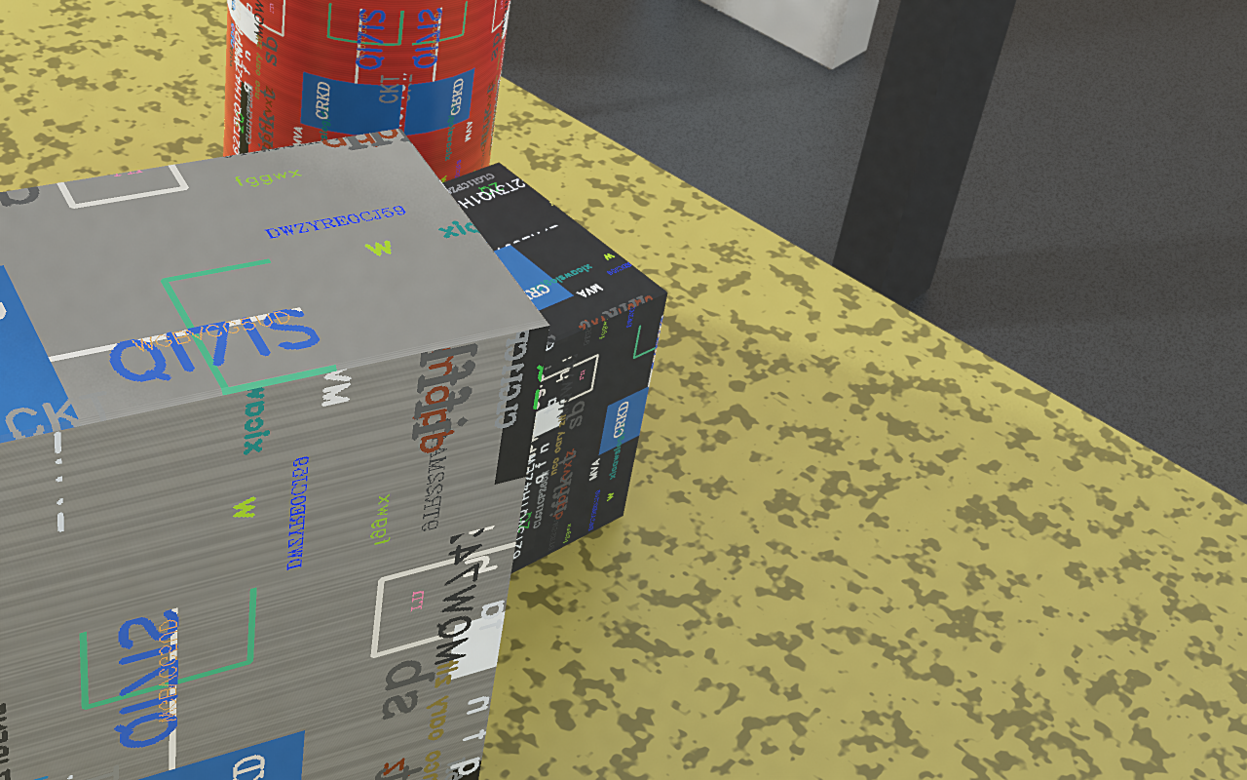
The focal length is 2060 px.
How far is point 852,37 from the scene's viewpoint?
2.63 metres

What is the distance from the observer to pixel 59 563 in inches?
12.55

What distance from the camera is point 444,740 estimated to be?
15.65 inches

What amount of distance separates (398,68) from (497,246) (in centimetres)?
5.6

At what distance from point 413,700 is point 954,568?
0.23 m

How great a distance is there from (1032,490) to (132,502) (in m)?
0.34

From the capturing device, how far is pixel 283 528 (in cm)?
33.8

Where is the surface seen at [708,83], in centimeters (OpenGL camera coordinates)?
(10.6, 38.2, -256.6)

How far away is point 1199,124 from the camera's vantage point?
266.9cm

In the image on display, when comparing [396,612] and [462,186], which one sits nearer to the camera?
[396,612]

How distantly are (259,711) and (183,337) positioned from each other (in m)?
0.08

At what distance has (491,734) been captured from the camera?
0.50m

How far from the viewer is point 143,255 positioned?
33.6cm

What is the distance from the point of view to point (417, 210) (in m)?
0.36

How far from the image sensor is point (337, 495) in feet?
1.11

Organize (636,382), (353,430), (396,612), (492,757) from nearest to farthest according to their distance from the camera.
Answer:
1. (353,430)
2. (396,612)
3. (492,757)
4. (636,382)

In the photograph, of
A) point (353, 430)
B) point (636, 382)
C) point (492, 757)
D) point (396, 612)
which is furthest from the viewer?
point (636, 382)

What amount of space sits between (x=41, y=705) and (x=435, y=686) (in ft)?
0.25

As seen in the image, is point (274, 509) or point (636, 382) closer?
point (274, 509)

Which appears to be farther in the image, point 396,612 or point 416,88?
point 416,88

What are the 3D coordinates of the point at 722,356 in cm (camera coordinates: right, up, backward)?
(3.0, 1.0, -62.8)

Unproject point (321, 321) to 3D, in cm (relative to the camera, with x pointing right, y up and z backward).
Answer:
(-4.8, 1.1, -32.9)

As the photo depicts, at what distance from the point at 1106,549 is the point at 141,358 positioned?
346 mm
